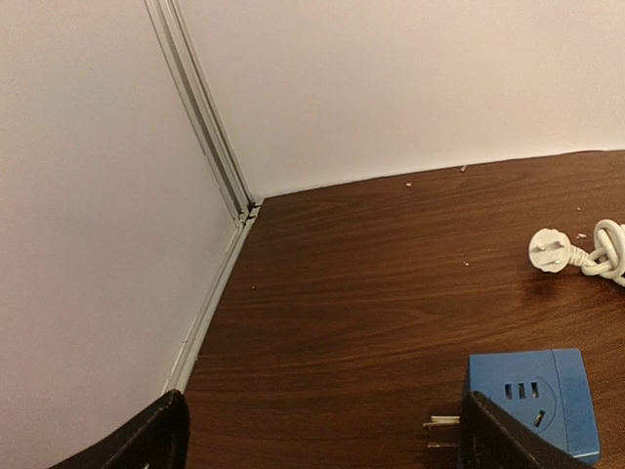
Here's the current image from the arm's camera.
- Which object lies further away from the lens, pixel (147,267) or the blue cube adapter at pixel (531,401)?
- pixel (147,267)
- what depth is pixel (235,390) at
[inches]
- 8.8 in
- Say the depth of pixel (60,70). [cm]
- 19.4 cm
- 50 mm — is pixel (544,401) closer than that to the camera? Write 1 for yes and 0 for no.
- 0
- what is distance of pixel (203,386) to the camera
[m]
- 0.233 m
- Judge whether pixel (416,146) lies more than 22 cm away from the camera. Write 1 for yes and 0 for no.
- 1
